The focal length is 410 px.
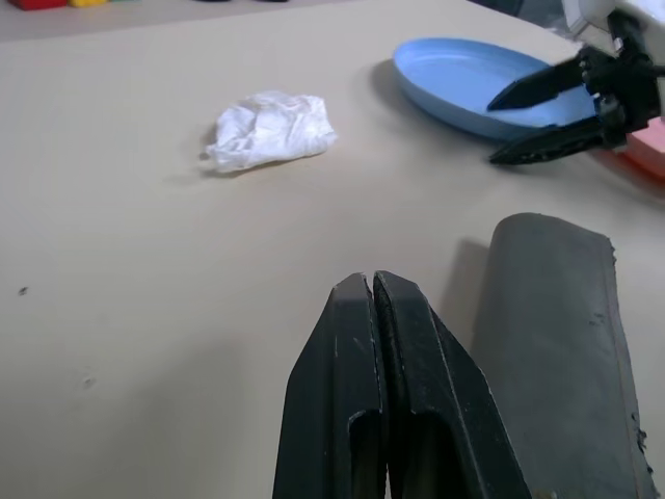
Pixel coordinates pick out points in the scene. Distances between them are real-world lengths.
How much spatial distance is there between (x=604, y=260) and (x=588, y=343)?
0.194ft

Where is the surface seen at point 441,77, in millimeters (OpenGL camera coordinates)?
(102, 167, -391)

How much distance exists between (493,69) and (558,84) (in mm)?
122

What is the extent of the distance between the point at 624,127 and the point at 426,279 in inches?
6.88

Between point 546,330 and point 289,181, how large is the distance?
0.538 ft

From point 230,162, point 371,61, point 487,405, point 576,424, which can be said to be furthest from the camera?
point 371,61

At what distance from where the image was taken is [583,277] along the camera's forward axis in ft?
0.606

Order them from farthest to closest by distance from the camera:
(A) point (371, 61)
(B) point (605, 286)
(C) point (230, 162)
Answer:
(A) point (371, 61)
(C) point (230, 162)
(B) point (605, 286)

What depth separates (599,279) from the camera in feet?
0.612

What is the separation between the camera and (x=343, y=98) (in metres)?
0.345

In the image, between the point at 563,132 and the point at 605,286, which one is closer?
the point at 605,286

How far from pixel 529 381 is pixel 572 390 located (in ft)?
0.046

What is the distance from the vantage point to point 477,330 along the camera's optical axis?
0.562 ft

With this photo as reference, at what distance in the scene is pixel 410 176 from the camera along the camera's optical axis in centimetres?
27.7

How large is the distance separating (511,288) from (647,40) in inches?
6.68

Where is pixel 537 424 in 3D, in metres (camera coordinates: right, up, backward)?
(0.066, -0.056, -0.131)

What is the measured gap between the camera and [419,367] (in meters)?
0.064

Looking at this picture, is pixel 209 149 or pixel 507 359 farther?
pixel 209 149

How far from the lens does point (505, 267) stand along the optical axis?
190 millimetres

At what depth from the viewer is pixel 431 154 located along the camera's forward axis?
0.985 ft

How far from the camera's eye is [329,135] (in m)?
0.289

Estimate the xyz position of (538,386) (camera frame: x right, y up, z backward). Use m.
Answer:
(0.071, -0.047, -0.142)

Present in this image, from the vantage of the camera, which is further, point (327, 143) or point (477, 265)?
point (327, 143)
